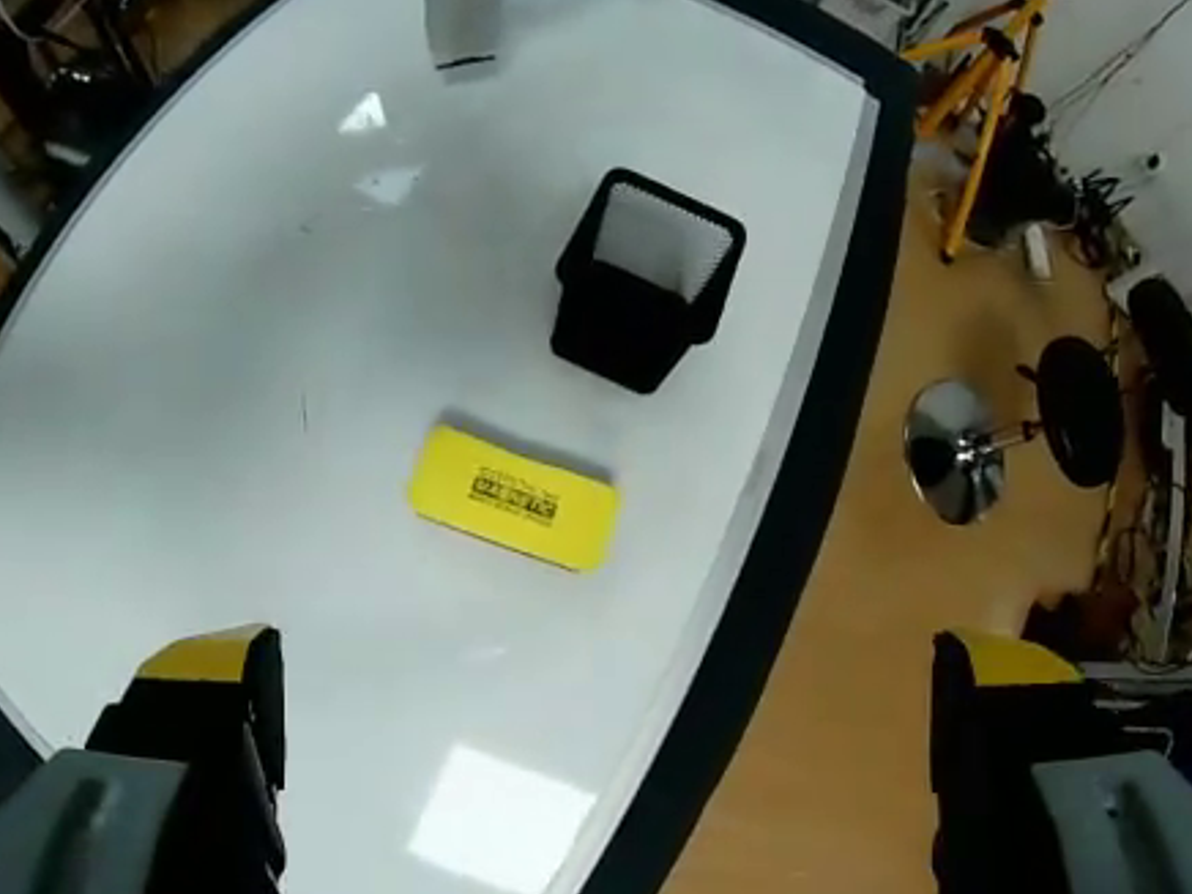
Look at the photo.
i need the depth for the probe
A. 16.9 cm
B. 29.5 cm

B

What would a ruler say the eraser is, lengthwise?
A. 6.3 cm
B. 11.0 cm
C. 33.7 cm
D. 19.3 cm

B

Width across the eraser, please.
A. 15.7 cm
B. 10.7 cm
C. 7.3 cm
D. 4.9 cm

D

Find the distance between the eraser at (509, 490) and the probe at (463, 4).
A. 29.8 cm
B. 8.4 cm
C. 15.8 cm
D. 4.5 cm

A

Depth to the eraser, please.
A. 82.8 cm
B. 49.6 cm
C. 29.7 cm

C

